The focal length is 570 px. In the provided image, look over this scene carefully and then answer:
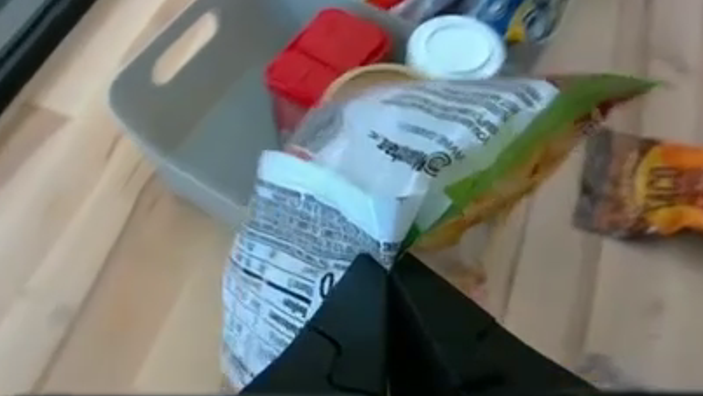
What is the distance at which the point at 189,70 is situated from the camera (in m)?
0.34

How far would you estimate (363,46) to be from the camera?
0.30 m

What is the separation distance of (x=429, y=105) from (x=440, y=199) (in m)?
0.02

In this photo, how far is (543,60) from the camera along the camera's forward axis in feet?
1.33

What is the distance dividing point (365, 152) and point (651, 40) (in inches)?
15.29

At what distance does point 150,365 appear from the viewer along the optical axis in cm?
30.2

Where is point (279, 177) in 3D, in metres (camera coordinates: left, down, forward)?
(0.016, -0.005, 0.122)

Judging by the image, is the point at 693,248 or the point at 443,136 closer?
the point at 443,136

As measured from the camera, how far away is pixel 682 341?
311 mm

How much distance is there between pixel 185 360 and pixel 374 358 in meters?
0.26

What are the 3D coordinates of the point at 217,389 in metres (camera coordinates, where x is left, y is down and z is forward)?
(0.071, 0.100, 0.297)

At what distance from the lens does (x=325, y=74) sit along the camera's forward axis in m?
0.29

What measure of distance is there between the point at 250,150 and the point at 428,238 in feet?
0.91

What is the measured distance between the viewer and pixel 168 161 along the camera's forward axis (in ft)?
0.97

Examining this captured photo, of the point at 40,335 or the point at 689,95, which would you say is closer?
the point at 40,335

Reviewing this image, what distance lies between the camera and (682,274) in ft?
1.08

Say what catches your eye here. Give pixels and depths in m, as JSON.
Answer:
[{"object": "grey two-part bin", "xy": [192, 93], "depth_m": 0.355}]

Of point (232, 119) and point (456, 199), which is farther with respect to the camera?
point (232, 119)
